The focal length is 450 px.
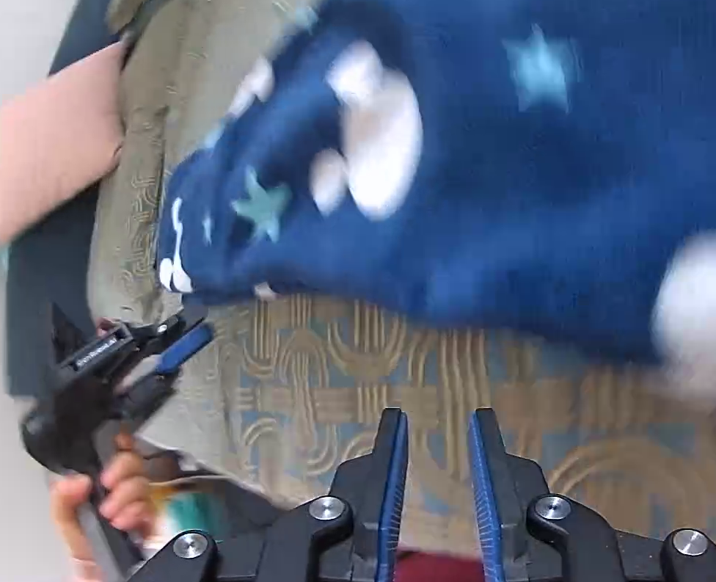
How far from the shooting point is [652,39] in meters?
0.102

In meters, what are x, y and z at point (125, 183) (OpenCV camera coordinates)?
(-0.456, -0.205, 0.775)

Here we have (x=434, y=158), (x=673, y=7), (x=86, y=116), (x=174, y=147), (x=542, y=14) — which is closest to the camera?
(x=673, y=7)

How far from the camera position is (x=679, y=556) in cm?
5.2

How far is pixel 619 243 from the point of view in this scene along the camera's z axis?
10.9 cm

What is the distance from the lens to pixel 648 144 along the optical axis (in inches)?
4.21

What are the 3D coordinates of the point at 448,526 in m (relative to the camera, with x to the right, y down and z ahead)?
(0.041, 0.116, 0.199)

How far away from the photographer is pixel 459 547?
0.633 feet

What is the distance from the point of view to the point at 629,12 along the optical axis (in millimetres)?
106

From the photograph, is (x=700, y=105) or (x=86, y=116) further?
(x=86, y=116)

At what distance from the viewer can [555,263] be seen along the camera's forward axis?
0.407 ft

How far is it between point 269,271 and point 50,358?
16.7cm

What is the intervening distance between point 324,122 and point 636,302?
7.29 inches

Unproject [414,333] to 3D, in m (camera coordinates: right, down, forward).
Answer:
(0.028, 0.021, 0.222)

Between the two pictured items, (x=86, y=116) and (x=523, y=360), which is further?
(x=86, y=116)

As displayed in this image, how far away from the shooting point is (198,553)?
7.0 cm

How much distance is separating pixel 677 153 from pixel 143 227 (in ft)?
2.475

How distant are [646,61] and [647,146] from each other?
0.030 metres

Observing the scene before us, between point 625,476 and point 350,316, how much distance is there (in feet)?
0.570

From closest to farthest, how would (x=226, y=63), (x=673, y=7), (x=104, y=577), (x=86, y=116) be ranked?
(x=673, y=7) → (x=104, y=577) → (x=226, y=63) → (x=86, y=116)

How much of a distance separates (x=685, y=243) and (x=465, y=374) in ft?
0.386

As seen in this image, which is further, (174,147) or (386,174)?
(174,147)

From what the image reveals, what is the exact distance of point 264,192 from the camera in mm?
287
